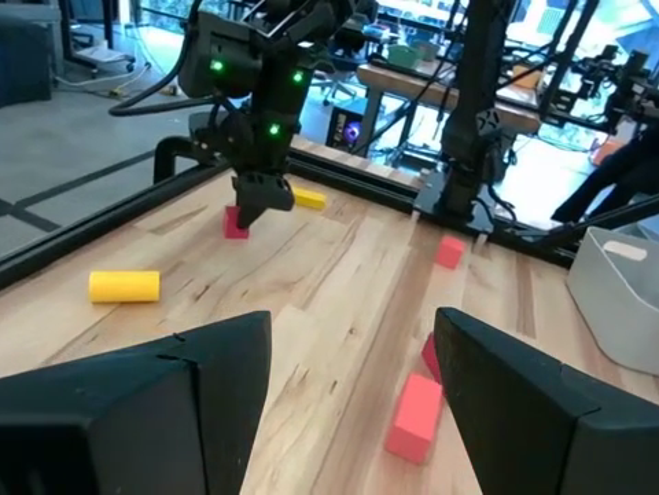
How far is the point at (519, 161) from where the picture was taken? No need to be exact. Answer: The depth is 132 inches.
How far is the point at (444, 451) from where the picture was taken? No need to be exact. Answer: The depth is 14 inches.
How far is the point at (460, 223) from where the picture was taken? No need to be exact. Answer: The depth is 28 inches.
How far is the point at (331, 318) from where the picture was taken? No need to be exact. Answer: The depth is 19 inches.
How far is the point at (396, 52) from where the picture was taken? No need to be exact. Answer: The depth is 84 inches.
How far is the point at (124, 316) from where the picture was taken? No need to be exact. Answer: The depth is 16 inches.
